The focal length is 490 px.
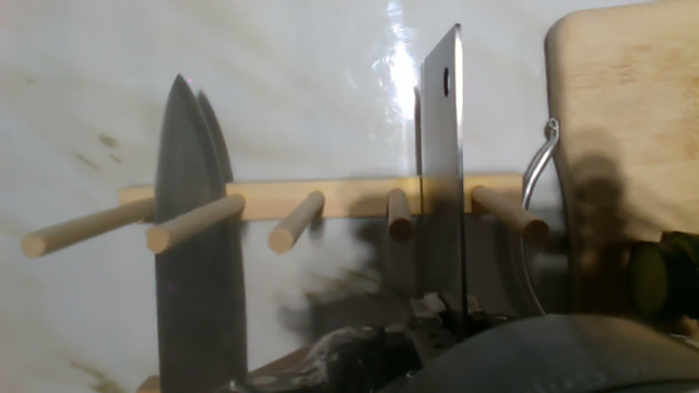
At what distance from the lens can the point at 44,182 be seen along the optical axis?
0.925ft

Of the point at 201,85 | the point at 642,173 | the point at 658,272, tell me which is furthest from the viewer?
the point at 201,85

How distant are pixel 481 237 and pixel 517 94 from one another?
8.0 cm

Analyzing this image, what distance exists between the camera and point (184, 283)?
24.1 cm

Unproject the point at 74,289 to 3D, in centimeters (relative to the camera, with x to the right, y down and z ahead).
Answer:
(-16.3, 5.2, 28.7)

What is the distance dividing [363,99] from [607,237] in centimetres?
14.6

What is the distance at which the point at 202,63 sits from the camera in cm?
27.2

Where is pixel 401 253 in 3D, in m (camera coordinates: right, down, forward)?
(0.025, 0.030, 0.277)

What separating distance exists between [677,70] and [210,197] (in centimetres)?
23.9

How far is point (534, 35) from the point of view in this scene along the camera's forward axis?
0.861 ft

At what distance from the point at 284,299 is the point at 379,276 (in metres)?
0.056

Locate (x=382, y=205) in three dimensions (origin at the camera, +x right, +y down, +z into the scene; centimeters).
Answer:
(1.3, 0.3, 25.6)

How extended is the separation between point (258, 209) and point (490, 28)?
0.156m

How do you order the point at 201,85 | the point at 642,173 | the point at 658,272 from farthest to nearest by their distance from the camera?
the point at 201,85 > the point at 642,173 > the point at 658,272

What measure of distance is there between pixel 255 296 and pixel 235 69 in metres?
0.128

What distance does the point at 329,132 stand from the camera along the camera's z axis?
10.71 inches

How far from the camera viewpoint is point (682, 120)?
0.246 m

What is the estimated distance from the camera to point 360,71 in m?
0.268

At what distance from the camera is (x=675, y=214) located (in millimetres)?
251

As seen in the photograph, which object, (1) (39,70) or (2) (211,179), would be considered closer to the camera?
(2) (211,179)

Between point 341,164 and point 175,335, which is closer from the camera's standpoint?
point 175,335

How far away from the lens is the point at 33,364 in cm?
29.3

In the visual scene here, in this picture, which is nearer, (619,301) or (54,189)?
(619,301)
